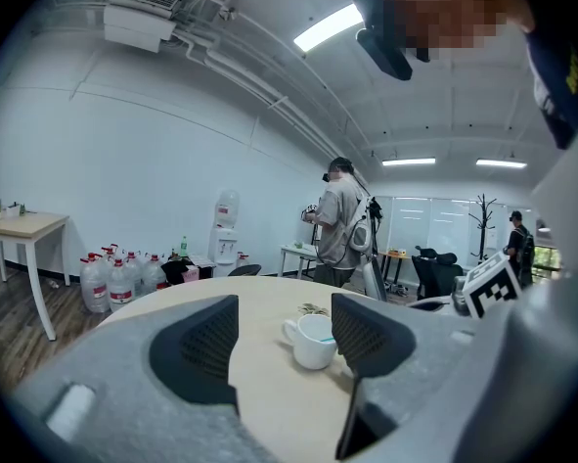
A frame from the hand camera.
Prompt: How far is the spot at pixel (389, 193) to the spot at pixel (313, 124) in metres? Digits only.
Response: 3.25

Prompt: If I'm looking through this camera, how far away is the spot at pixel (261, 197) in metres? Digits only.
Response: 2.32

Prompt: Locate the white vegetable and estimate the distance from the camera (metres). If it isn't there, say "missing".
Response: missing

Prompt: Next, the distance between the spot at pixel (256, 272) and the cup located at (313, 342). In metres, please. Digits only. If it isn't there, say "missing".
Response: 0.97

